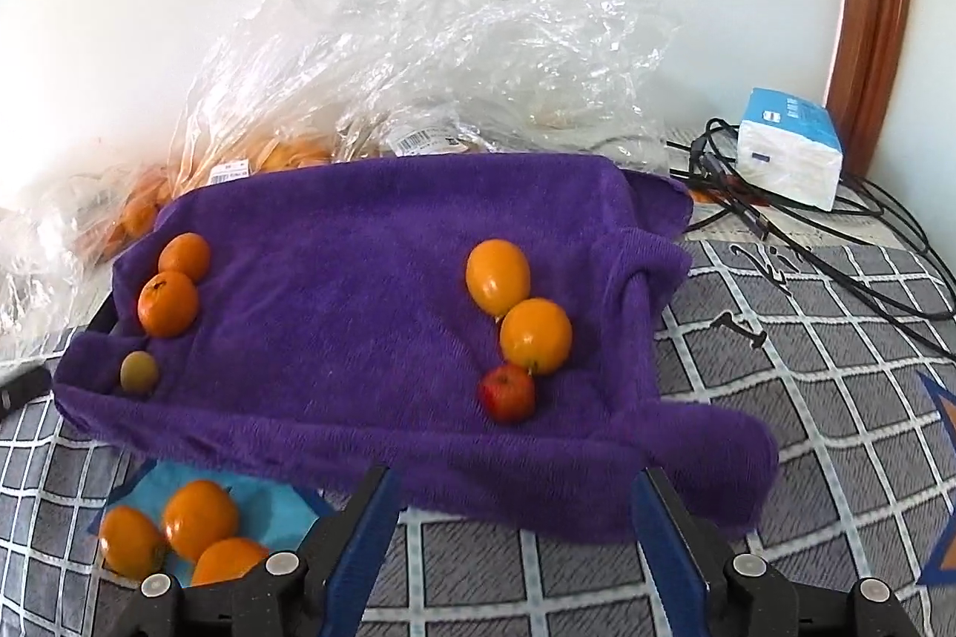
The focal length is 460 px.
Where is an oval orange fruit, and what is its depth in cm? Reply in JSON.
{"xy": [537, 329], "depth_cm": 18.6}
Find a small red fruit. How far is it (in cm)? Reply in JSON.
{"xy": [508, 389], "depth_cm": 17.6}
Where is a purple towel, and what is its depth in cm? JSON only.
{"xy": [340, 345], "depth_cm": 21.6}
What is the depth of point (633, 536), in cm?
15.4
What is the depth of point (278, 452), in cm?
15.1
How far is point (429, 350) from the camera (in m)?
0.211
